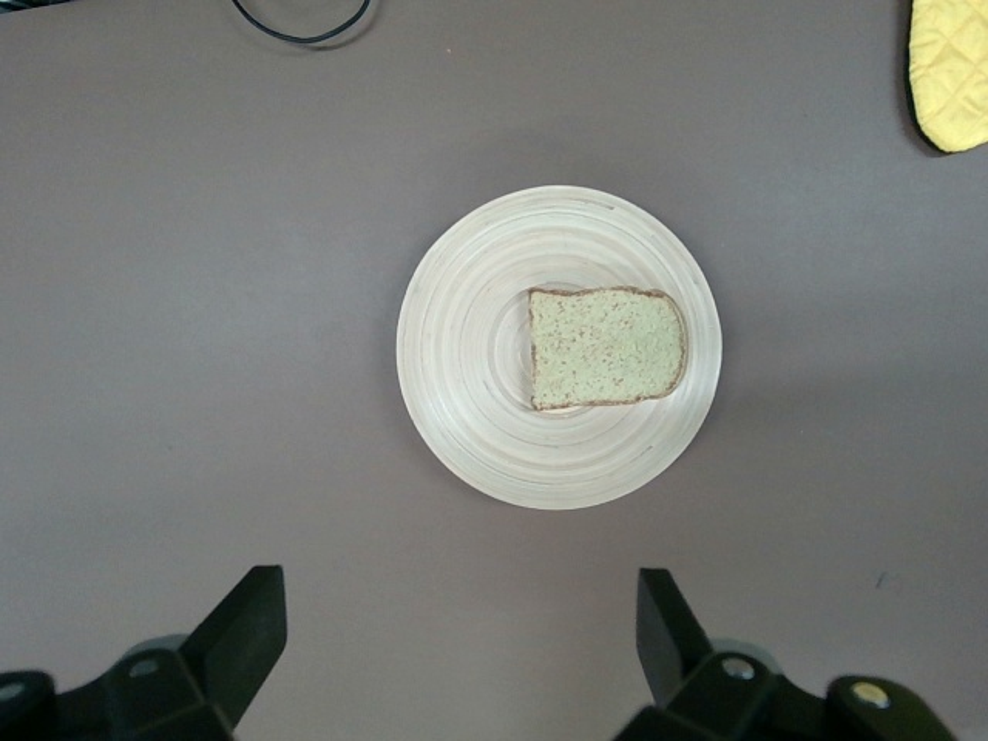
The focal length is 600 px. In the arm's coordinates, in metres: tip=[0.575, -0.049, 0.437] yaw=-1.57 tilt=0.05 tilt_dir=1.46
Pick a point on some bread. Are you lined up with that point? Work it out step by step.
Bread: pixel (609, 346)
Spot straight below the gripper: (509, 403)
Gap right in the image ≈ 0.096 m
Gap up in the image ≈ 0.055 m
Image right, in the arm's axes = (cos(yaw), sin(yaw)) = (cos(-1.57), sin(-1.57)) = (0.001, -1.000)
Image up, in the arm's axes = (-sin(yaw), cos(yaw)) = (1.000, 0.001)
Move = gap right * image right + gap up * image up = 0.096 * (0.001, -1.000) + 0.055 * (1.000, 0.001) = (0.055, -0.096) m
Target = tip + move = (0.575, -0.049) + (0.055, -0.096) = (0.630, -0.145) m
Length of the move = sqrt(0.055^2 + (-0.096)^2) = 0.111 m
Lined up (within 0.02 m)? 0.111 >= 0.02, so no
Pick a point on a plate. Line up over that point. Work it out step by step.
Plate: pixel (567, 238)
Spot straight below the gripper: (509, 403)
Gap right in the image ≈ 0.058 m
Gap up in the image ≈ 0.157 m
Image right, in the arm's axes = (cos(yaw), sin(yaw)) = (cos(-1.57), sin(-1.57)) = (0.001, -1.000)
Image up, in the arm's axes = (-sin(yaw), cos(yaw)) = (1.000, 0.001)
Move = gap right * image right + gap up * image up = 0.058 * (0.001, -1.000) + 0.157 * (1.000, 0.001) = (0.157, -0.058) m
Target = tip + move = (0.575, -0.049) + (0.157, -0.058) = (0.732, -0.107) m
Length of the move = sqrt(0.157^2 + (-0.058)^2) = 0.167 m
Lined up to begin with (within 0.02 m)? 0.167 >= 0.02, so no
